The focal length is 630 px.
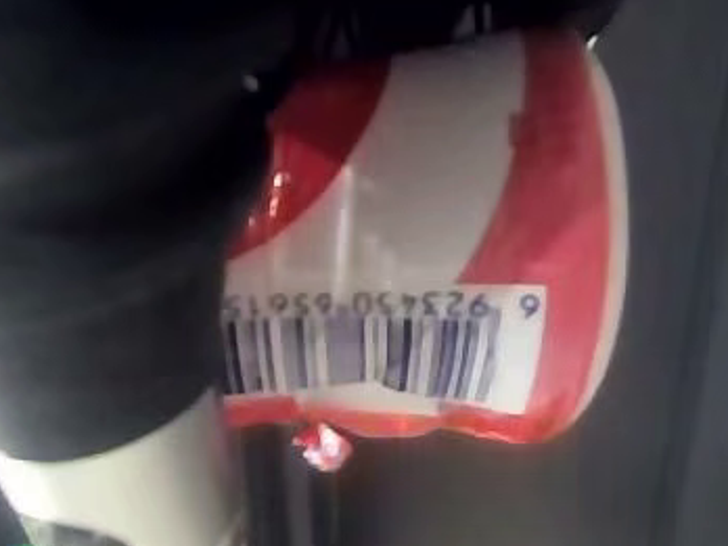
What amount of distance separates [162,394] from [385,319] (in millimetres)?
31

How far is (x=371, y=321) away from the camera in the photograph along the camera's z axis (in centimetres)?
8.4

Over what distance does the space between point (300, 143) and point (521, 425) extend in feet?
0.160

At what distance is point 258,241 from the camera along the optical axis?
0.268 ft

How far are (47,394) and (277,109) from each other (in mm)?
46

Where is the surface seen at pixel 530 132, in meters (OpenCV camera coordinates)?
(0.021, -0.018, 0.084)

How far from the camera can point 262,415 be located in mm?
88

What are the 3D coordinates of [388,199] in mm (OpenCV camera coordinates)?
(3, -9, 83)

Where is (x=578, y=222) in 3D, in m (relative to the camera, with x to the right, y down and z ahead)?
(0.026, -0.006, 0.082)

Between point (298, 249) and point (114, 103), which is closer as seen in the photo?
point (114, 103)

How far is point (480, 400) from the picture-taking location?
3.44 inches

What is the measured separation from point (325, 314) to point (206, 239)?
1.07 inches

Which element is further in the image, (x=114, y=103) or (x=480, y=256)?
(x=480, y=256)

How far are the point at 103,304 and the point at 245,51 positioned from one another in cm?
2.6

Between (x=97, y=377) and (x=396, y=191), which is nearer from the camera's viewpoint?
(x=97, y=377)

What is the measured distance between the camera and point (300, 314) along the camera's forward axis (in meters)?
0.084

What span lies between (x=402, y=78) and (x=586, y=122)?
24mm

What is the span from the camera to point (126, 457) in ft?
0.225

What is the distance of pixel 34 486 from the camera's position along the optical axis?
0.226 ft

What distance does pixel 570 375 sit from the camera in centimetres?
8.6

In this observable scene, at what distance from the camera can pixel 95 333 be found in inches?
2.28
